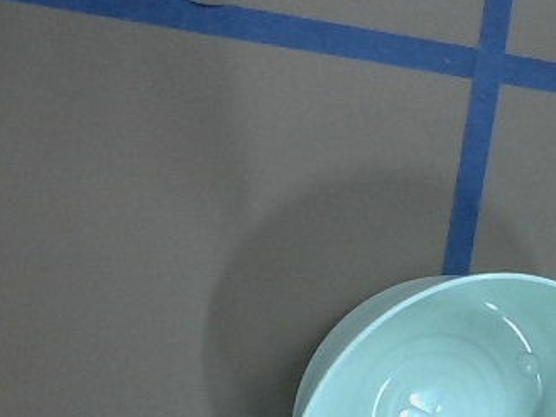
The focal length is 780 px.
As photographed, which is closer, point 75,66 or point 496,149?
point 75,66

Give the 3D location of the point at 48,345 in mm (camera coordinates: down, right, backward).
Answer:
(42, -70, -244)

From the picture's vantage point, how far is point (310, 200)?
0.824 feet

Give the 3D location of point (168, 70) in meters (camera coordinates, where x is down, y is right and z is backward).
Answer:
(-0.042, -0.033, -0.238)

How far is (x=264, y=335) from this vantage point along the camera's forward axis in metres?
0.255

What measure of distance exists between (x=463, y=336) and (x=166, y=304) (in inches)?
3.92

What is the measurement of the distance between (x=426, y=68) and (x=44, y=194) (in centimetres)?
12.5

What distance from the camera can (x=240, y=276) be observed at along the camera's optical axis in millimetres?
251

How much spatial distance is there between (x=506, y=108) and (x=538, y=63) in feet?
0.061

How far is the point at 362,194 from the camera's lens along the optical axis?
25.4 centimetres

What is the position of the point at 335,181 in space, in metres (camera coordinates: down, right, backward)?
(-0.009, 0.019, -0.252)

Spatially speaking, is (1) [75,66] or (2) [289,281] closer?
(1) [75,66]

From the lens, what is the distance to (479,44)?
0.253 m

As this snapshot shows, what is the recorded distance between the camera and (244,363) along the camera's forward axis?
10.05 inches

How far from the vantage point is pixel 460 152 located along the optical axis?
0.845 ft

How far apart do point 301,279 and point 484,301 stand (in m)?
0.060

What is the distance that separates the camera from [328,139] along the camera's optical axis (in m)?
0.249

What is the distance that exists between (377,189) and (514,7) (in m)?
0.075

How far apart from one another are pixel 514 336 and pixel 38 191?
0.162m

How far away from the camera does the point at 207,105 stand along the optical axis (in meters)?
0.241
